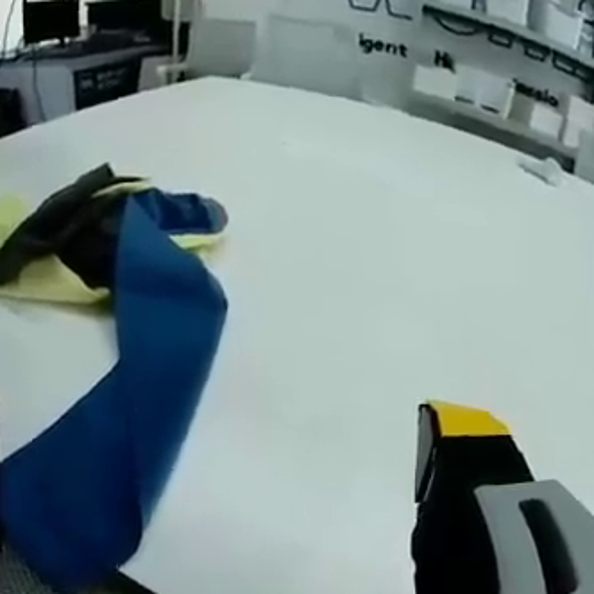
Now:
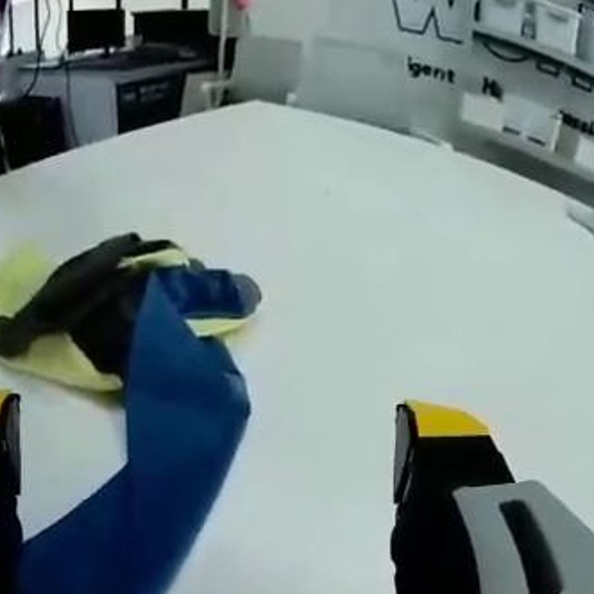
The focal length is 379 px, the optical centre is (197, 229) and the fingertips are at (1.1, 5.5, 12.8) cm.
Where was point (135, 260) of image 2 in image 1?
[111, 188]
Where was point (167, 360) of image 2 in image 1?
[149, 264]
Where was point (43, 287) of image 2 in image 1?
[29, 217]
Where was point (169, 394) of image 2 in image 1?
[153, 295]
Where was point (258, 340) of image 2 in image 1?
[229, 256]
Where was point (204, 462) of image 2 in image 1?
[192, 352]
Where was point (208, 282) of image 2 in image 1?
[180, 204]
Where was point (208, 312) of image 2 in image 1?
[182, 229]
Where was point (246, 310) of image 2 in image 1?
[215, 227]
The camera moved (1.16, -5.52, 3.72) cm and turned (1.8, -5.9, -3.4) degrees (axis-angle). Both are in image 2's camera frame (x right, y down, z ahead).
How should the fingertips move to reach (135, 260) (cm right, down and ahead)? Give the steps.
Match in image 1: (111, 188)
Lens distortion: small
Corrected for the turn = (111, 188) rotated by (-1.8, 5.9, 3.4) degrees = (154, 197)
Shift in y = 197 - 260 = -63 px
Pixels from centre = 197 - 229 = -32 px
Depth = (focal length · move down - pixels from centre · move ahead) / shift = (379 · (-5.52) - (-32) · 3.72) / (-63) = (-2092.08 - (-119.04)) / (-63) = -1973.04 / (-63) = 31.3 cm
Right of the camera = (x - centre x) · depth / focal length = (135 - 197) · 31.3 / 379 = -5.1 cm
Down from the camera = (y - centre y) · depth / focal length = (260 - 229) · 31.3 / 379 = 2.6 cm
From the fingertips = (right, down, depth) - fingertips = (-5.1, 2.6, 31.3) - (1.1, 5.5, 12.8) = (-6.2, -2.9, 18.5) cm
Would closing now pinch that exact spot? no
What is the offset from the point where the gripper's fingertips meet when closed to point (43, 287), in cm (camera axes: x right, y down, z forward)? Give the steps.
Match in image 1: (29, 217)
Lens distortion: too large to triangulate
Depth by eye ≈ 28.2 cm
Right of the camera ≈ -12.2 cm
Down from the camera ≈ 4.6 cm
From the fingertips = (right, down, depth) - fingertips = (-12.2, 4.6, 28.2) - (1.1, 5.5, 12.8) = (-13.3, -0.9, 15.4) cm
Would closing now pinch that exact spot? no
